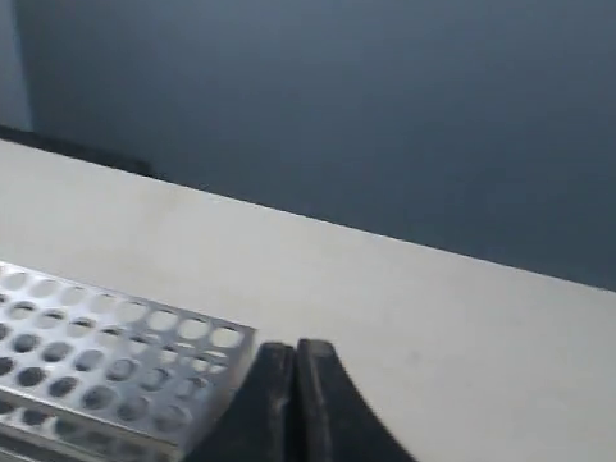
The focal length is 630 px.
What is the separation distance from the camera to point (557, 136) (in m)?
0.88

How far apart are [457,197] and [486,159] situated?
79mm

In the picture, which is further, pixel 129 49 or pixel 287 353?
pixel 129 49

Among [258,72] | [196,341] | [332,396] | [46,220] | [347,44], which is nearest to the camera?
[332,396]

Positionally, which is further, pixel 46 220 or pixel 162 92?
pixel 162 92

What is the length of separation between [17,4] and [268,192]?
1.894 ft

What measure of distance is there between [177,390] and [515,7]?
659 mm

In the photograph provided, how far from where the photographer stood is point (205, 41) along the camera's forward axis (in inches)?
40.28

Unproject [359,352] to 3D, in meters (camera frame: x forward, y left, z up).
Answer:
(0.572, -0.046, -0.109)

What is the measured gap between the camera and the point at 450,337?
596 millimetres

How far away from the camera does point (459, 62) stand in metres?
0.88

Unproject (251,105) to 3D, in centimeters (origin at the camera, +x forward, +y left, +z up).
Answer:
(105.1, 9.4, 21.0)

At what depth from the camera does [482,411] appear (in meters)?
0.52

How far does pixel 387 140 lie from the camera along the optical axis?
3.209ft

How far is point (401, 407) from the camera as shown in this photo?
1.714ft

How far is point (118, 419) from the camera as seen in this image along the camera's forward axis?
15.43 inches

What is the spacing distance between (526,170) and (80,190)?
617 millimetres

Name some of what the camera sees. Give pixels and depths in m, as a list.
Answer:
- rack [58, 361]: 0.434 m
